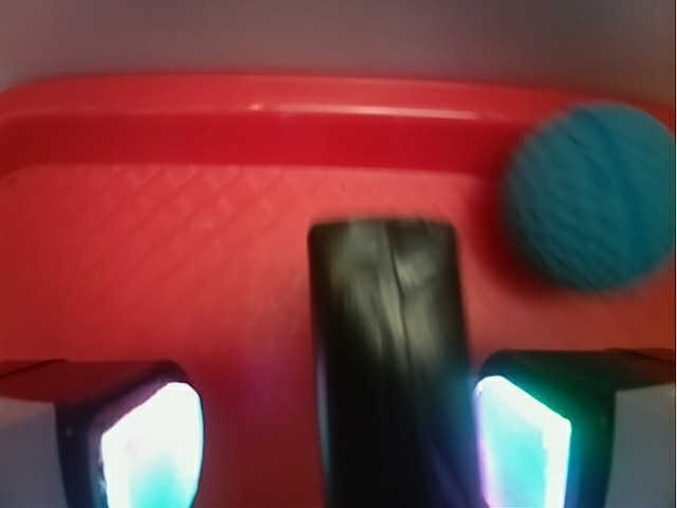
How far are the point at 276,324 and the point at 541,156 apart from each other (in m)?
0.08

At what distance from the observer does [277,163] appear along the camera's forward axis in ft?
0.33

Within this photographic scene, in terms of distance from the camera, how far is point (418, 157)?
99 millimetres

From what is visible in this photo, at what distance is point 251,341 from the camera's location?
9.5 cm

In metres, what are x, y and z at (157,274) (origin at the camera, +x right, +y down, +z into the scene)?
(-0.046, 0.004, 0.097)

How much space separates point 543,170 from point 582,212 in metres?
0.01

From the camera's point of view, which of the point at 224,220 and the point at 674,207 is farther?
the point at 224,220

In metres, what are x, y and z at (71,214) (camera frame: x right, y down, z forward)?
(-0.074, -0.013, 0.100)

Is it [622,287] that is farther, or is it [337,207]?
[337,207]

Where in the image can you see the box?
(387, 349)

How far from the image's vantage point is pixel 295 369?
9.3cm

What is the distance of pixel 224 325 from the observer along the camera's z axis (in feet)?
0.31

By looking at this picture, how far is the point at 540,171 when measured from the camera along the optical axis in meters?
0.08

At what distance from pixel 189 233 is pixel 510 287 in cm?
9.2

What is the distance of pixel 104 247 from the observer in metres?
0.10

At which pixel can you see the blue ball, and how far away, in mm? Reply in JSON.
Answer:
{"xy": [592, 196], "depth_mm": 74}

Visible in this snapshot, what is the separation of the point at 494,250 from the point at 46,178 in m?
0.14

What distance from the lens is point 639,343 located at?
0.311 ft
